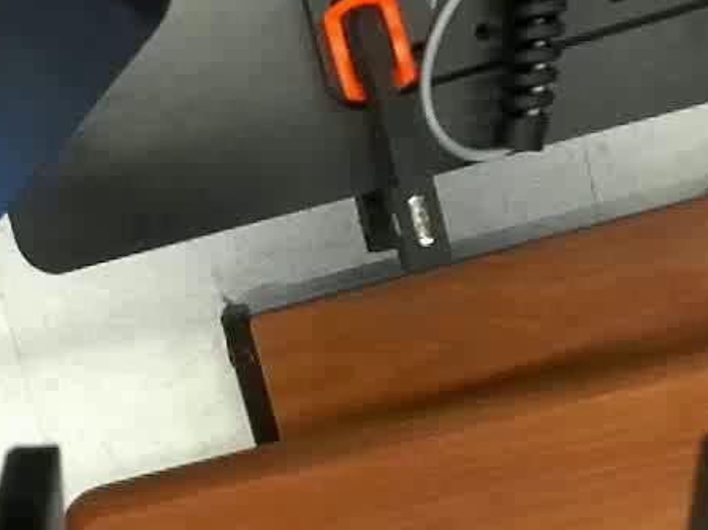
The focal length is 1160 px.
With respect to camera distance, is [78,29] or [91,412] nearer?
[78,29]

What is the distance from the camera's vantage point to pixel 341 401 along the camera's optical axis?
3.777 feet

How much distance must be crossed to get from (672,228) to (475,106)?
70.5 centimetres

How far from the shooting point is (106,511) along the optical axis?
0.454 m

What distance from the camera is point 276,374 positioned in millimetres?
1145

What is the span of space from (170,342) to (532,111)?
2.657 feet

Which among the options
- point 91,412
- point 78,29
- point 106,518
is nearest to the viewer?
point 78,29

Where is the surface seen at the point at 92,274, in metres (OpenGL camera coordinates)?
(-0.276, -0.009, -1.206)

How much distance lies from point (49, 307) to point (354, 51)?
31.93 inches

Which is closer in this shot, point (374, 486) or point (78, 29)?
point (78, 29)

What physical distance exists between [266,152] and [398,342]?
0.672 m

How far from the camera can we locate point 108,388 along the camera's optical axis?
1.229m

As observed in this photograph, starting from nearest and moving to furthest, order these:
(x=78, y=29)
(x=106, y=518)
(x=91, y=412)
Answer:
(x=78, y=29) → (x=106, y=518) → (x=91, y=412)

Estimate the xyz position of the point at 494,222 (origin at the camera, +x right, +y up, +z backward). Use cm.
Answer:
(14.0, 4.2, -123.4)

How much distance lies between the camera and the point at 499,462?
0.462m

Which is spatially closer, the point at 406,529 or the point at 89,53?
the point at 89,53

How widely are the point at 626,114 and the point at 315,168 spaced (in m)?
0.125

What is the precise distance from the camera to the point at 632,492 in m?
0.467

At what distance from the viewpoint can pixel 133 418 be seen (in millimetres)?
1237

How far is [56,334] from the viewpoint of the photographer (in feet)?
3.983

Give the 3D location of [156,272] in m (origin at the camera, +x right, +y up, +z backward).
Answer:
(-0.209, -0.008, -1.212)

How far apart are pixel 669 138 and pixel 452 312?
0.961 feet

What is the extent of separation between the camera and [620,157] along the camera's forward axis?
1.237 m
